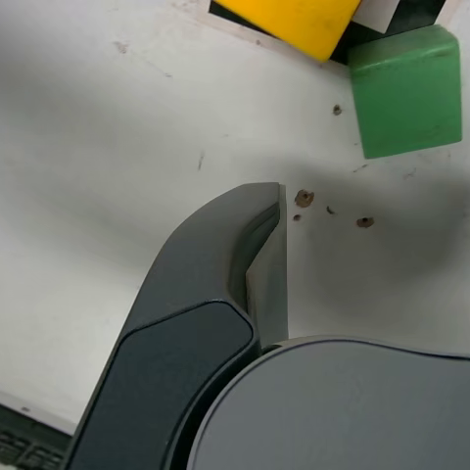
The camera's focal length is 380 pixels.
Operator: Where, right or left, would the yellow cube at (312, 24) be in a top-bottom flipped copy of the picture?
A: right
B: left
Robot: A
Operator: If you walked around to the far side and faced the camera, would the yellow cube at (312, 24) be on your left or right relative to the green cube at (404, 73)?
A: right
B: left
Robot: A
